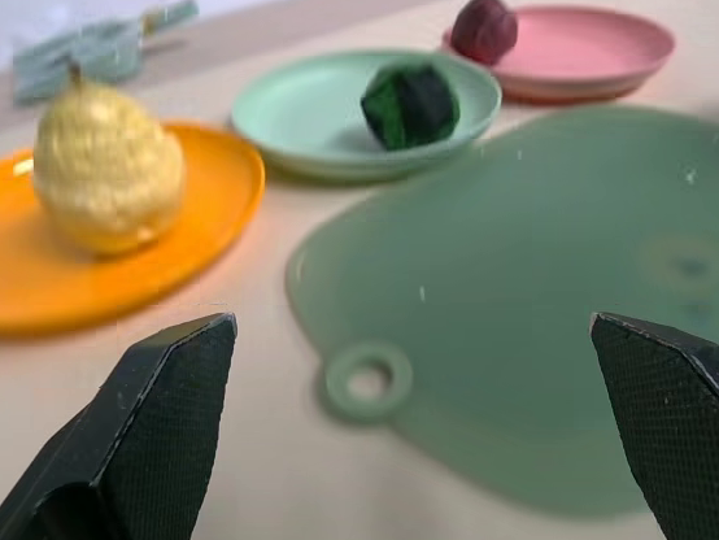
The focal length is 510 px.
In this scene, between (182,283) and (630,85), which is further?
(630,85)

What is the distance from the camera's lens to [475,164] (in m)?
0.33

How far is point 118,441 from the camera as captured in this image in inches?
2.39

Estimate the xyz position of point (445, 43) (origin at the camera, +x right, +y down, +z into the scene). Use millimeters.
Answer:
(74, -194, 443)

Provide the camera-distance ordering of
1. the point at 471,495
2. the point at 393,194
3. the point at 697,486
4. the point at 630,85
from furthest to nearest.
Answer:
1. the point at 630,85
2. the point at 393,194
3. the point at 471,495
4. the point at 697,486

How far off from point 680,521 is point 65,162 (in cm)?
25.9

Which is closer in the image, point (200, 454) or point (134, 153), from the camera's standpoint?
point (200, 454)

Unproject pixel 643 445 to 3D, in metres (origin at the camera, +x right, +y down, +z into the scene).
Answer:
(0.047, 0.029, 0.082)

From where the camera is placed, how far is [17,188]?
0.33m

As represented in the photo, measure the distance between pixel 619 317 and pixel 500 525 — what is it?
9.1 centimetres

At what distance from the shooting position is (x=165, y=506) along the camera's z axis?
69 mm

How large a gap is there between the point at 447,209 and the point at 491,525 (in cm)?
17.6

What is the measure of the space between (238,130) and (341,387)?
0.735 ft

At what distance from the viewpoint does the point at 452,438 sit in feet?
0.58

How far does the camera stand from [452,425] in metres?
0.18

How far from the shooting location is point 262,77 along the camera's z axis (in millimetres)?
407

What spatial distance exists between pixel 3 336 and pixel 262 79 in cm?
26.3

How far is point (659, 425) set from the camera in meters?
0.08

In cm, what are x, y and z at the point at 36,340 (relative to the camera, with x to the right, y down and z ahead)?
(-14.6, 3.2, 23.2)

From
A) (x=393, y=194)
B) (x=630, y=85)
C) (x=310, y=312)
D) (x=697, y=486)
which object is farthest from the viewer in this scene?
(x=630, y=85)

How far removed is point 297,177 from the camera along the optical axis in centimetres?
32.9

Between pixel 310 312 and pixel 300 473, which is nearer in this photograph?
pixel 300 473

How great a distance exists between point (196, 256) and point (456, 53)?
0.30 metres
